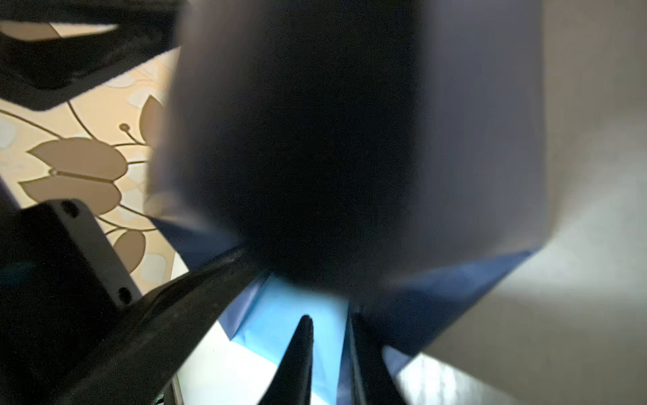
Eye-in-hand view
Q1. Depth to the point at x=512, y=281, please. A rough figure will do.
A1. The camera is separated from the point at x=512, y=281 by 6 centimetres.

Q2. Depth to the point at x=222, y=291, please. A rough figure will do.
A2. The camera is separated from the point at x=222, y=291 by 8 centimetres.

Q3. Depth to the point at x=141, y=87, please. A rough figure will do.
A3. The camera is separated from the point at x=141, y=87 by 53 centimetres.

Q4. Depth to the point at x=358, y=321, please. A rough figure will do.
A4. The camera is separated from the point at x=358, y=321 by 9 centimetres.

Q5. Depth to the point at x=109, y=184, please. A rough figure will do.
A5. The camera is separated from the point at x=109, y=184 by 49 centimetres.

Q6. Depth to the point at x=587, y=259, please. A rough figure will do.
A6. The camera is separated from the point at x=587, y=259 by 5 centimetres.

